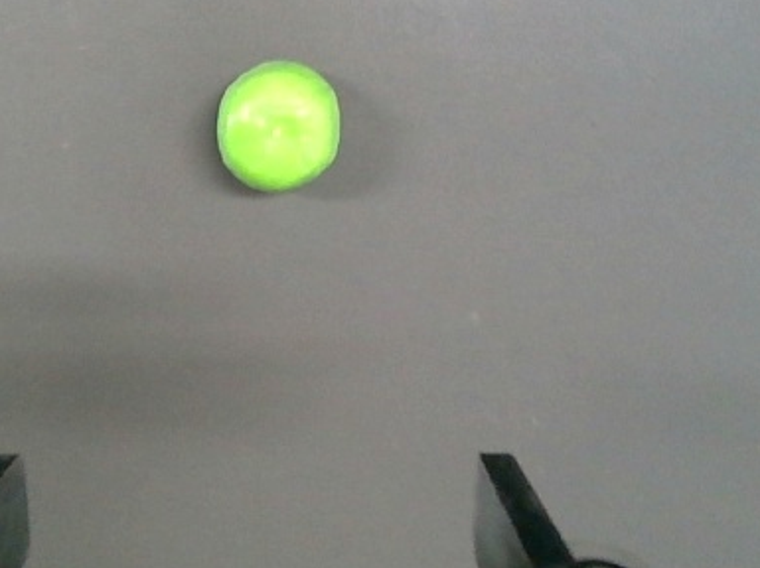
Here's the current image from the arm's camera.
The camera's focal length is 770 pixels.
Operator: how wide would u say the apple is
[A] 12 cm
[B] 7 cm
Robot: B
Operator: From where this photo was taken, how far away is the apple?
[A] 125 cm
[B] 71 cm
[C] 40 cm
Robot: C
